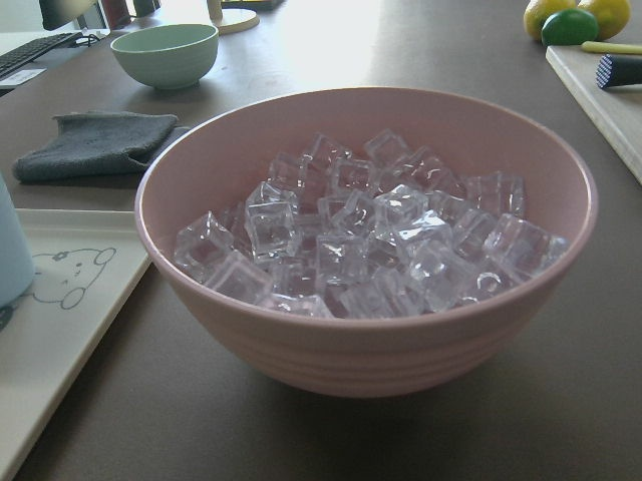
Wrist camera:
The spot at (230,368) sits 9.7 inches from the camera.
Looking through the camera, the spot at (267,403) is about 9.0 inches away.
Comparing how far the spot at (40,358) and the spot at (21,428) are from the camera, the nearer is the spot at (21,428).
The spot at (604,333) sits 9.8 inches from the camera.
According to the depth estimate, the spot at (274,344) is 6.2 inches from the camera.
